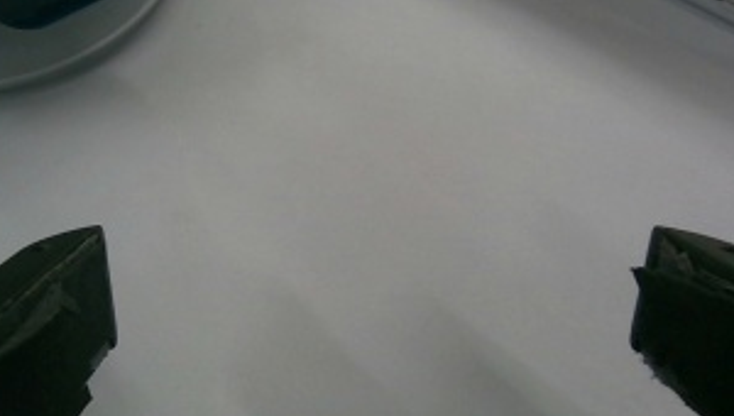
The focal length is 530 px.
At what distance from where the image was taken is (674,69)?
18.6cm

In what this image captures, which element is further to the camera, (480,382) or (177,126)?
(177,126)

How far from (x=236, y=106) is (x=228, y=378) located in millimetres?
83

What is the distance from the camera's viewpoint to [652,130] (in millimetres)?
172

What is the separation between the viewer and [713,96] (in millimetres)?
181

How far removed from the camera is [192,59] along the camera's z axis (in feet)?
0.56

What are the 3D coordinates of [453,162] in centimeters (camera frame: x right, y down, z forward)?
(2.5, -1.3, 16.0)

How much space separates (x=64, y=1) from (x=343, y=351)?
0.502 feet

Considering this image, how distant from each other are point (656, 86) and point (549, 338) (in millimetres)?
99

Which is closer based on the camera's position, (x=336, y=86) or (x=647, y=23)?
(x=336, y=86)

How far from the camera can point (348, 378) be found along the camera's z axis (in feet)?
0.41

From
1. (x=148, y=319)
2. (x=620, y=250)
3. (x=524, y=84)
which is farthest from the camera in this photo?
(x=524, y=84)

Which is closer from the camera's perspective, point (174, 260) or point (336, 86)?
point (174, 260)

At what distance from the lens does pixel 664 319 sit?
0.08 metres

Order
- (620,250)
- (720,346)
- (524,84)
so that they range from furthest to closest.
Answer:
1. (524,84)
2. (620,250)
3. (720,346)

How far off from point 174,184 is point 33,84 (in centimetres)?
6.3

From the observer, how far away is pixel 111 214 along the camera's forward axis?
141mm

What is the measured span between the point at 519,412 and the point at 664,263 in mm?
57

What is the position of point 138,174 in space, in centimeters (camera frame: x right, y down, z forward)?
(-6.6, -0.9, 14.8)

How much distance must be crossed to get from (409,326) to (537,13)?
0.420 feet

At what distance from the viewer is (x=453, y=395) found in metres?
0.13

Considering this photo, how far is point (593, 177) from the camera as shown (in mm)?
161

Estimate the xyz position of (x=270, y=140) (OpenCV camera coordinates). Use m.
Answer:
(-0.029, -0.020, 0.158)
